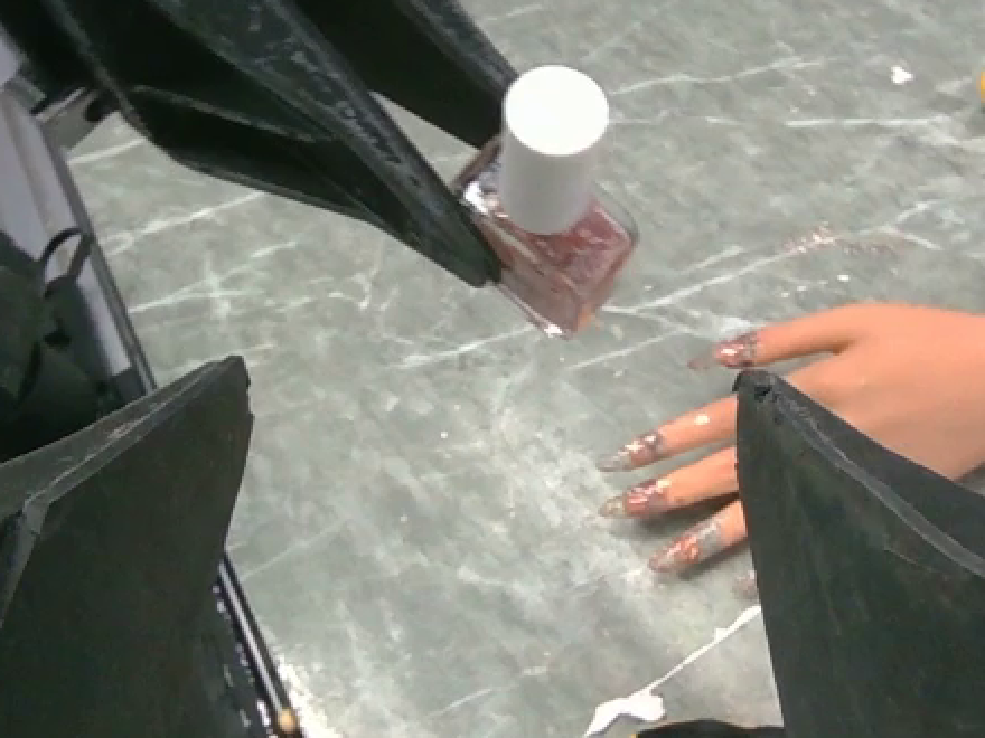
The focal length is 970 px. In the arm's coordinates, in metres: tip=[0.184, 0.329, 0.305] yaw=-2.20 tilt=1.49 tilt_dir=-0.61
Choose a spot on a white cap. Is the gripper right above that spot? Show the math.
White cap: pixel (556, 99)
Where the gripper would land: (672, 718)
Error right in the picture ≈ 0.016 m (measured in the arm's xy plane; from this camera angle, the point appears left of the landing spot)
Error up in the picture ≈ 0.035 m
Picture right, in the arm's axes = (cos(yaw), sin(yaw)) = (cos(-2.20), sin(-2.20)) = (-0.589, -0.808)
Picture up, in the arm's axes = (-sin(yaw), cos(yaw)) = (0.808, -0.589)
Move = error right * picture right + error up * picture up = 0.016 * (-0.589, -0.808) + 0.035 * (0.808, -0.589) = (0.019, -0.034) m
Target = tip + move = (0.184, 0.329) + (0.019, -0.034) = (0.203, 0.295) m
Length of the move = sqrt(0.019^2 + (-0.034)^2) = 0.039 m
Lined up (within 0.02 m)? 0.039 >= 0.02, so no
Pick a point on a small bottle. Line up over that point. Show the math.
Small bottle: pixel (563, 233)
Where the gripper would land: (672, 718)
Error right in the picture ≈ 0.010 m (measured in the arm's xy plane; from this camera angle, the point appears left of the landing spot)
Error up in the picture ≈ 0.036 m
Picture right, in the arm's axes = (cos(yaw), sin(yaw)) = (cos(-2.20), sin(-2.20)) = (-0.589, -0.808)
Picture up, in the arm's axes = (-sin(yaw), cos(yaw)) = (0.808, -0.589)
Move = error right * picture right + error up * picture up = 0.010 * (-0.589, -0.808) + 0.036 * (0.808, -0.589) = (0.023, -0.029) m
Target = tip + move = (0.184, 0.329) + (0.023, -0.029) = (0.207, 0.300) m
Length of the move = sqrt(0.023^2 + (-0.029)^2) = 0.037 m
Lined up to begin with (within 0.02 m)? 0.037 >= 0.02, so no
